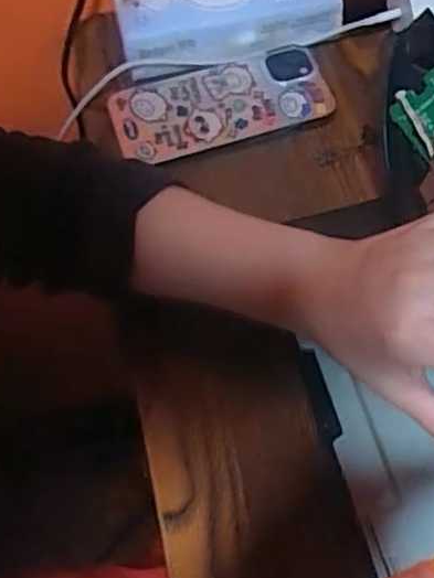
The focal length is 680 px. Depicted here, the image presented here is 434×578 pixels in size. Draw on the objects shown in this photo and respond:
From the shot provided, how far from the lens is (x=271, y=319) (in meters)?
0.343

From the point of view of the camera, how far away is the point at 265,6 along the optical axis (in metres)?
0.481

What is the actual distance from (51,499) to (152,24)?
0.832 m

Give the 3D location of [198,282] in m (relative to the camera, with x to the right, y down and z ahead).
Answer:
(-0.009, -0.003, 0.364)

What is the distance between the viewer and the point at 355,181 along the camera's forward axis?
1.459 ft

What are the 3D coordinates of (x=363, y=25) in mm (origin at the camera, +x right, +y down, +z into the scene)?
(107, -189, 492)

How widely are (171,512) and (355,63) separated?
342 mm

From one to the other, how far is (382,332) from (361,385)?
8.2 centimetres

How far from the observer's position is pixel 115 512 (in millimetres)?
1102

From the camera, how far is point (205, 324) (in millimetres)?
381

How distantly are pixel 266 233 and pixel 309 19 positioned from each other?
221 mm

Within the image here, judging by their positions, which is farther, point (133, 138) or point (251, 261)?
point (133, 138)

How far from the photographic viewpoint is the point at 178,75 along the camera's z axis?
19.51 inches

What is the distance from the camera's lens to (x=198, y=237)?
1.161 ft

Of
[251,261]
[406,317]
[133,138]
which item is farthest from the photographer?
[133,138]

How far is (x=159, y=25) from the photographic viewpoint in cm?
48.8

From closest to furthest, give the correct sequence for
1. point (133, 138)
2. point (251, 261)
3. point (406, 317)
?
point (406, 317) → point (251, 261) → point (133, 138)

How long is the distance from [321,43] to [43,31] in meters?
0.233

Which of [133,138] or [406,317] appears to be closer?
[406,317]

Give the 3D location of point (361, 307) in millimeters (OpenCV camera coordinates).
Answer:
(60, 8, 278)

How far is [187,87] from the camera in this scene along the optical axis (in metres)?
0.491

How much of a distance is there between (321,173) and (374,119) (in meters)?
0.051
